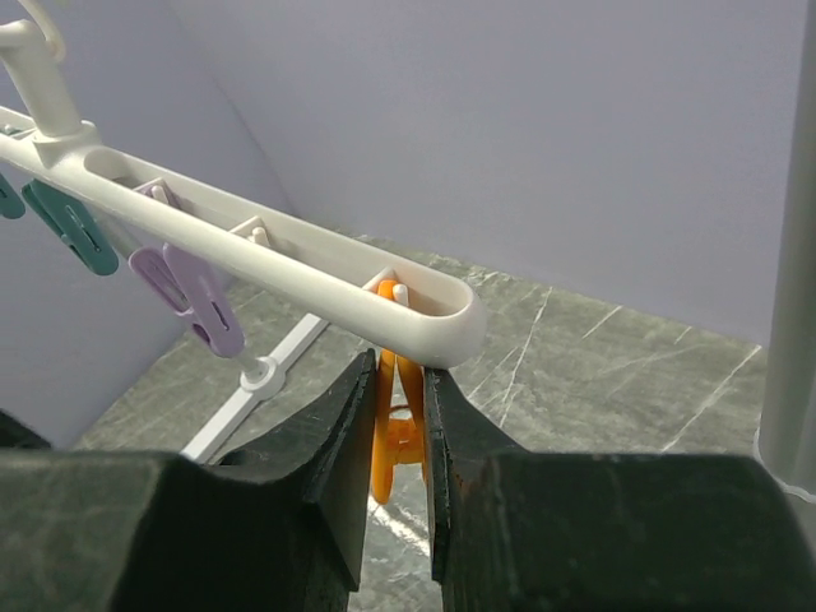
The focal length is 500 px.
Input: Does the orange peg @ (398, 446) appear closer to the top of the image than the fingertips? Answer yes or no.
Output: No
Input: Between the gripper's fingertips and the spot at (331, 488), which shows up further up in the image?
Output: The gripper's fingertips
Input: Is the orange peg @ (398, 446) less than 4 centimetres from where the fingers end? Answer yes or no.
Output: Yes
